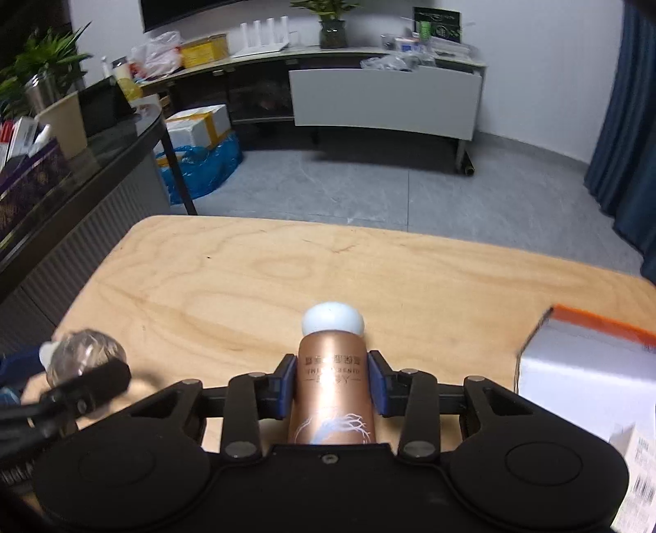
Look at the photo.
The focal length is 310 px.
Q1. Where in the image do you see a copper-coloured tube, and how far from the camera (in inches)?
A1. [332, 386], 4.5 inches

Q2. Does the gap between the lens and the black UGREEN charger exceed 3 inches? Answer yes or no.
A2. I can't see the black UGREEN charger here.

